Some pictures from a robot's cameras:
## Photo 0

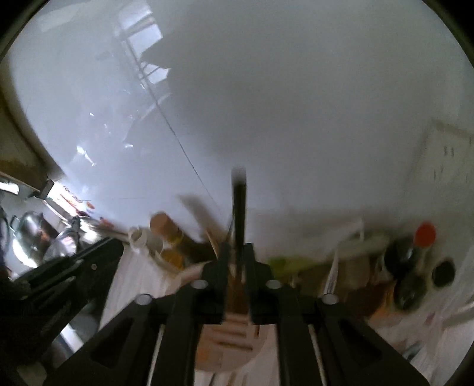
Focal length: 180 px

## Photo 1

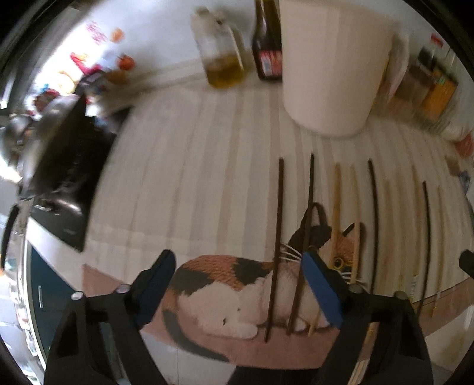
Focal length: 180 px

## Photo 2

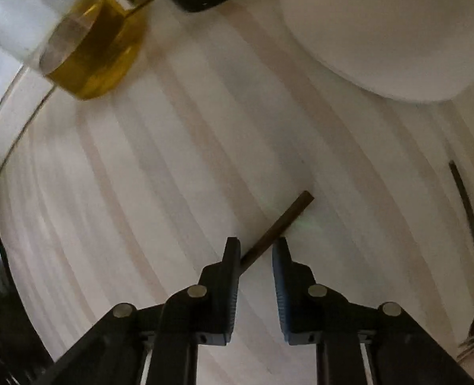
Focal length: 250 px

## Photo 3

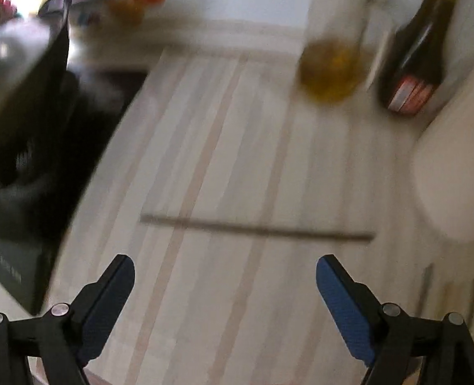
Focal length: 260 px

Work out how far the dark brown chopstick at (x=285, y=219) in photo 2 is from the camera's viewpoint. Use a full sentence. The dark brown chopstick at (x=285, y=219) in photo 2 lies at roughly 125 millimetres from the camera.
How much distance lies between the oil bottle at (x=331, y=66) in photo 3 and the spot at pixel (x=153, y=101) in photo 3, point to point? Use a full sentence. The straight-line distance between the oil bottle at (x=331, y=66) in photo 3 and the spot at pixel (x=153, y=101) in photo 3 is 236 millimetres.
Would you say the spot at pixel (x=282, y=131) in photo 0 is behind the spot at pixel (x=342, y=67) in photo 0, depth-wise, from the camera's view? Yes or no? Yes.
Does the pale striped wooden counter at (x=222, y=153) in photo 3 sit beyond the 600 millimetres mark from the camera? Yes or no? No.
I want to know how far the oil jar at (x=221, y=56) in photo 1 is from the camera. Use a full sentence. The oil jar at (x=221, y=56) in photo 1 is at a depth of 281 millimetres.
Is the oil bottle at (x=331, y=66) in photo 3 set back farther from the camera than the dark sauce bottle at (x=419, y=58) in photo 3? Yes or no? Yes.
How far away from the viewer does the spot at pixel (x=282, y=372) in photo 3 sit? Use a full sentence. The spot at pixel (x=282, y=372) in photo 3 is at a depth of 194 millimetres.
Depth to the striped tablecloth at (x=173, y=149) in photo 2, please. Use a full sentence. From where the picture was taken, the striped tablecloth at (x=173, y=149) in photo 2 is about 141 millimetres away.
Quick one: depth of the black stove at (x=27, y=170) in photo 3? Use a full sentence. Judging by eye, the black stove at (x=27, y=170) in photo 3 is 256 millimetres from the camera.
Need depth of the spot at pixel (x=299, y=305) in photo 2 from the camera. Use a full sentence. The distance from the camera to the spot at pixel (x=299, y=305) in photo 2 is 75 millimetres.
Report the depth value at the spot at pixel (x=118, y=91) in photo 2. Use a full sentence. The distance between the lens and the spot at pixel (x=118, y=91) in photo 2 is 153 millimetres.
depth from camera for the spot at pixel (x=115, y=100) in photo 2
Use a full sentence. The z-distance from the camera to the spot at pixel (x=115, y=100) in photo 2 is 153 millimetres.
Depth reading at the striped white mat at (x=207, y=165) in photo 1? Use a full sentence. The distance from the camera to the striped white mat at (x=207, y=165) in photo 1 is 278 millimetres.
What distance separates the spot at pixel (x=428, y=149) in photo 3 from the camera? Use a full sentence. The distance from the camera to the spot at pixel (x=428, y=149) in photo 3 is 212 millimetres.
